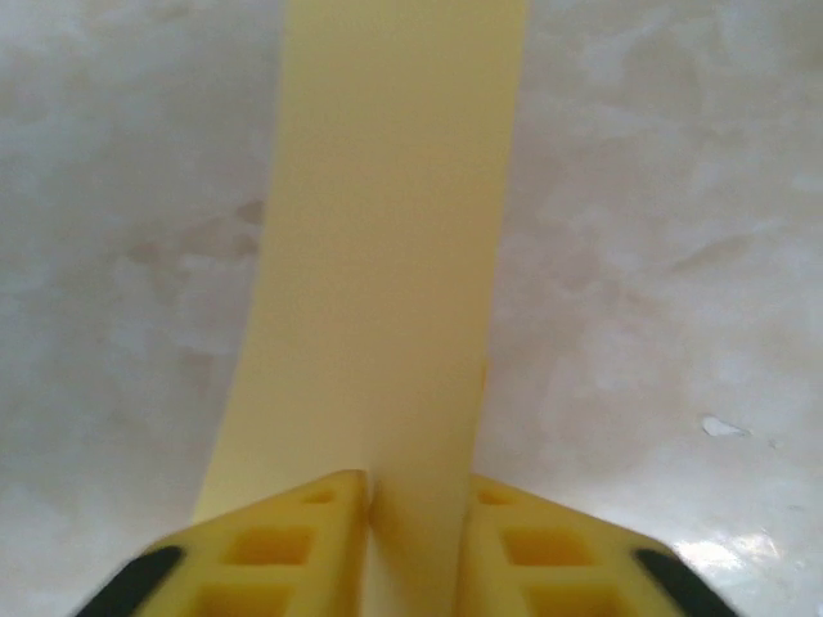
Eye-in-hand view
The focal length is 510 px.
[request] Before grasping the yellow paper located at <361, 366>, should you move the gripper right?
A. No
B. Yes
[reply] A
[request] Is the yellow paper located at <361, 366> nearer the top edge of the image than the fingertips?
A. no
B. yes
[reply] B
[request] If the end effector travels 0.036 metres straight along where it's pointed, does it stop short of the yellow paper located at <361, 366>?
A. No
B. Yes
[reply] B
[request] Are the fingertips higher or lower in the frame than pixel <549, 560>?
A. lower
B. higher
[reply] B
